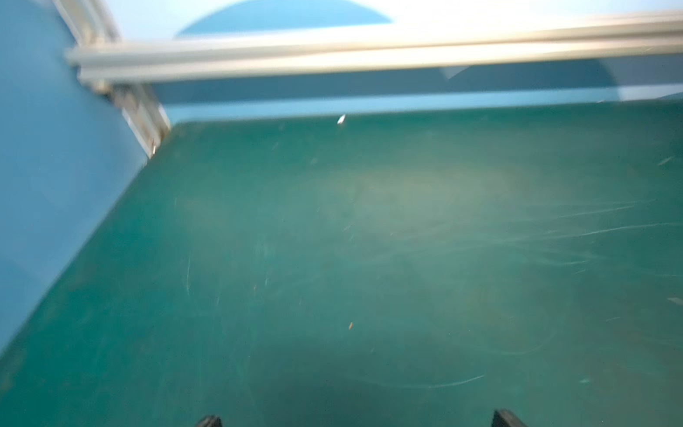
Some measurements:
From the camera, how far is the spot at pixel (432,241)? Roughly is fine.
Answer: The depth is 23 centimeters.
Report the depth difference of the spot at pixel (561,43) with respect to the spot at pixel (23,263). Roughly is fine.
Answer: 6 centimeters farther.
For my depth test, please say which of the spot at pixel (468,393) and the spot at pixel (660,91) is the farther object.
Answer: The more distant is the spot at pixel (660,91).
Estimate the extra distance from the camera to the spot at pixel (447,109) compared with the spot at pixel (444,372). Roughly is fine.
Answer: Roughly 21 centimeters.
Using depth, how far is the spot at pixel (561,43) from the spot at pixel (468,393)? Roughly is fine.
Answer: About 33 centimeters.
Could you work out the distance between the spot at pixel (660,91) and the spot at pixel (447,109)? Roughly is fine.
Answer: They're about 25 centimeters apart.
